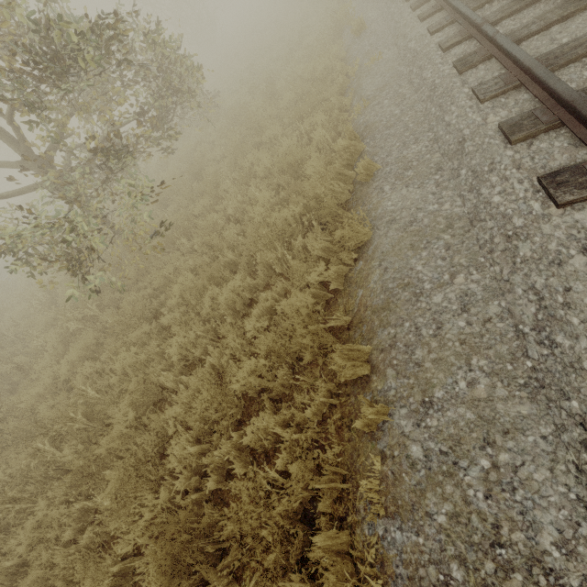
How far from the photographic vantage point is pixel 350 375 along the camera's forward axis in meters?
2.76

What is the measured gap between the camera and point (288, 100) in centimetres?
915

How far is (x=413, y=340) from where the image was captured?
2531mm

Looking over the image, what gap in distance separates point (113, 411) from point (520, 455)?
15.8ft

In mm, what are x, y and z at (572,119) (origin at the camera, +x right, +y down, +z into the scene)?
(2567, -1597, 2697)

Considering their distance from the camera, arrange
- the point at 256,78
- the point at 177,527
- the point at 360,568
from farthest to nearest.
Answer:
1. the point at 256,78
2. the point at 177,527
3. the point at 360,568

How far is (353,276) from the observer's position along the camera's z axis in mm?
3719

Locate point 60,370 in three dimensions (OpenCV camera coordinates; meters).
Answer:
(-4.32, 1.42, 5.45)

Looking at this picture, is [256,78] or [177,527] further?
[256,78]

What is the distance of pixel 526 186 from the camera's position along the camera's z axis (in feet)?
8.64

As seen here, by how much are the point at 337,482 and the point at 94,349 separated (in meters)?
5.75

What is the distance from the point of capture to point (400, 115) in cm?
472

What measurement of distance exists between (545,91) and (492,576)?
4.22 m

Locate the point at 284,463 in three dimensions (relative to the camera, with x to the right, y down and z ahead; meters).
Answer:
(-0.08, 1.65, 2.84)

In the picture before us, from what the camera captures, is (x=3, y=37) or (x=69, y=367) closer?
(x=3, y=37)

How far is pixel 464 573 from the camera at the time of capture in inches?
64.1

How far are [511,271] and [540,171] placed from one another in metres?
1.09

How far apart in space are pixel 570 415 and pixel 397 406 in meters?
1.03

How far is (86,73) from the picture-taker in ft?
15.2

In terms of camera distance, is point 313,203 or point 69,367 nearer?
point 313,203

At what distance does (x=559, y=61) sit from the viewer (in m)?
3.27

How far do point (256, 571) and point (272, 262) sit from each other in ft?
11.9

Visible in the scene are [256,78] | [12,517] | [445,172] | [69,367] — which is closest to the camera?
[445,172]
